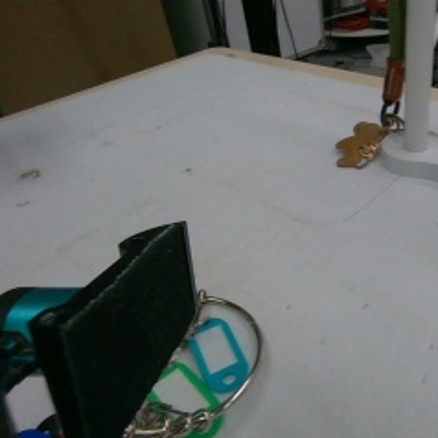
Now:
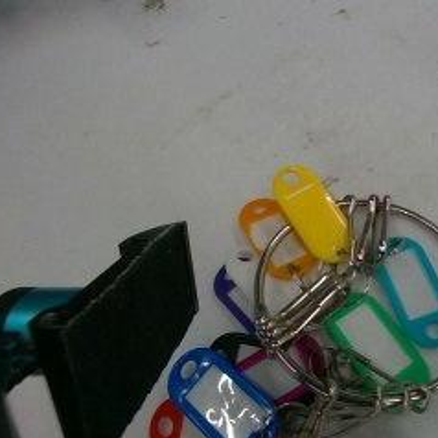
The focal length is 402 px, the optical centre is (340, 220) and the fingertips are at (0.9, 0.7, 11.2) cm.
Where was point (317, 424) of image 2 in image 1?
out of view
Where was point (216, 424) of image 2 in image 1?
out of view
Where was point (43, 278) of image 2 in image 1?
out of view
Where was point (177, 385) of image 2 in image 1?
out of view
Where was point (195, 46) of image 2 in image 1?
[63, 203]
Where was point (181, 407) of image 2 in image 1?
out of view
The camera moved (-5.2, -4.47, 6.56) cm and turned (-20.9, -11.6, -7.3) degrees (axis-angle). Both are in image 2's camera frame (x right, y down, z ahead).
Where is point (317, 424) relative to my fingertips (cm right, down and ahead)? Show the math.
Same point in image 1: out of view, so can't triangulate
Depth by eye: about 13.3 cm
Right of the camera = (x - centre x) * depth / focal length = (317 - 340) * 13.3 / 402 = -0.8 cm
Down from the camera = (y - centre y) * depth / focal length = (424 - 220) * 13.3 / 402 = 6.7 cm
Offset = (right, down, depth) - fingertips = (-0.8, 6.7, 13.3) - (0.9, 0.7, 11.2) = (-1.7, 6.0, 2.1) cm
Would closing now pinch that exact spot? no
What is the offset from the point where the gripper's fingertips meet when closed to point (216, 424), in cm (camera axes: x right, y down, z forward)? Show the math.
Same point in image 1: out of view, so can't triangulate
Depth by eye: about 13.4 cm
Right of the camera = (x - centre x) * depth / focal length = (216 - 340) * 13.4 / 402 = -4.1 cm
Down from the camera = (y - centre y) * depth / focal length = (424 - 220) * 13.4 / 402 = 6.8 cm
Offset = (right, down, depth) - fingertips = (-4.1, 6.8, 13.4) - (0.9, 0.7, 11.2) = (-5.0, 6.1, 2.2) cm
Would closing now pinch that exact spot? no
